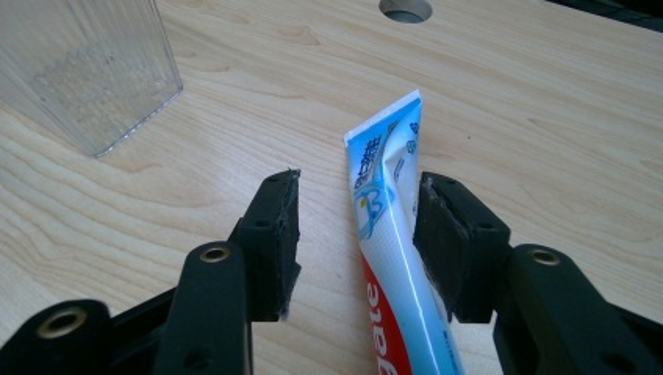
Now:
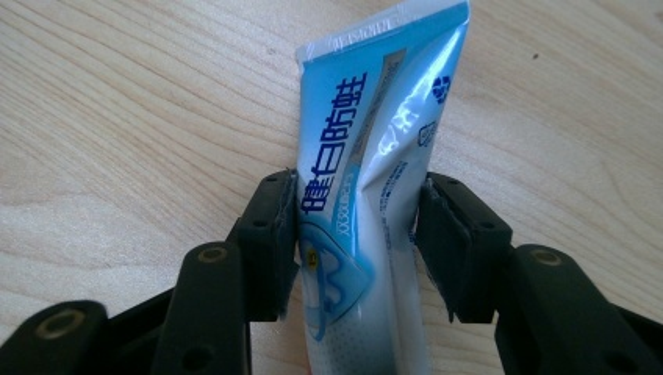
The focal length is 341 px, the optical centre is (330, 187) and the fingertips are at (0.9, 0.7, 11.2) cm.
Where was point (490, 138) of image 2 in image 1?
[452, 174]
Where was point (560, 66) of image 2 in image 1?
[483, 141]
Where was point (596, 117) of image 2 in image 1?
[510, 164]
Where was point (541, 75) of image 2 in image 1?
[474, 145]
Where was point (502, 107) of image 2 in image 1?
[455, 159]
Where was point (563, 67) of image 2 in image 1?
[485, 142]
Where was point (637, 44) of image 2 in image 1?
[522, 131]
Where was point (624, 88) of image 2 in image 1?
[521, 150]
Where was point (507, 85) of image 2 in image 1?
[456, 150]
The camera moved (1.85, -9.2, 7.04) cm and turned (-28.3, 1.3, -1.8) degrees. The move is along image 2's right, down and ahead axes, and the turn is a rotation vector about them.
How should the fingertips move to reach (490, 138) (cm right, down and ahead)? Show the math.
Match in image 1: (452, 174)
Lens distortion: small
Corrected for the turn = (452, 174) rotated by (28.3, -1.3, 1.8) degrees = (465, -8)
Disparity in y = -8 − 138 = -146 px
Pixels from centre = -8 − 187 = -195 px
Depth = (focal length × move down − pixels from centre × move ahead) / disparity = (341 × (-9.2) − (-195) × 7.04) / (-146) = (-3137.2 − (-1372.8)) / (-146) = -1764.4 / (-146) = 12.1 cm
Right of the camera = (x − centre x) × depth / focal length = (490 − 330) × 12.1 / 341 = 5.7 cm
Down from the camera = (y − centre y) × depth / focal length = (138 − 187) × 12.1 / 341 = -1.7 cm
From the fingertips = (right, down, depth) − fingertips = (5.7, -1.7, 12.1) − (0.9, 0.7, 11.2) = (4.8, -2.4, 0.9) cm
Would closing now pinch that exact spot? no
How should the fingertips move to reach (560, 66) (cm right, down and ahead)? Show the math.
Match in image 1: (483, 141)
Lens distortion: small
Corrected for the turn = (483, 141) rotated by (28.3, -1.3, 1.8) degrees = (510, -52)
Disparity in y = -52 − 66 = -118 px
Pixels from centre = -52 − 187 = -239 px
Depth = (focal length × move down − pixels from centre × move ahead) / disparity = (341 × (-9.2) − (-239) × 7.04) / (-118) = (-3137.2 − (-1682.56)) / (-118) = -1454.64 / (-118) = 12.3 cm
Right of the camera = (x − centre x) × depth / focal length = (560 − 330) × 12.3 / 341 = 8.3 cm
Down from the camera = (y − centre y) × depth / focal length = (66 − 187) × 12.3 / 341 = -4.4 cm
From the fingertips = (right, down, depth) − fingertips = (8.3, -4.4, 12.3) − (0.9, 0.7, 11.2) = (7.4, -5.1, 1.1) cm
Would closing now pinch that exact spot? no
